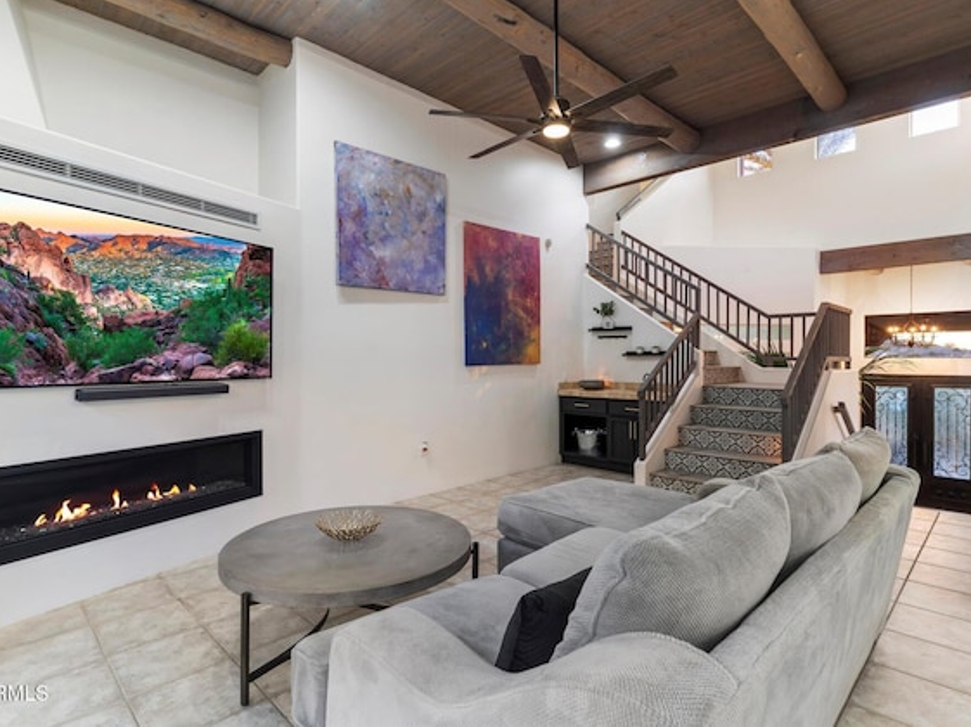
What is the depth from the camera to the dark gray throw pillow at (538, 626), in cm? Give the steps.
Opposite edges: (590, 568), (497, 667)
Physical span parallel to the image plane ≈ 31.6 cm
Span in the image = √((590 − 497)² + (667 − 568)²) = 136 px
Focal length ≈ 530 px
Distance = focal length × physical span ÷ span in the image = 530 × 31.6 ÷ 136 = 123.1 cm
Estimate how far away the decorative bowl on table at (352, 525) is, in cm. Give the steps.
Opposite edges: (315, 524), (381, 522)
Physical span parallel to the image plane ≈ 29.6 cm
Span in the image = √((381 − 315)² + (524 − 522)²) = 66 px
Distance = focal length × physical span ÷ span in the image = 530 × 29.6 ÷ 66 = 237.7 cm
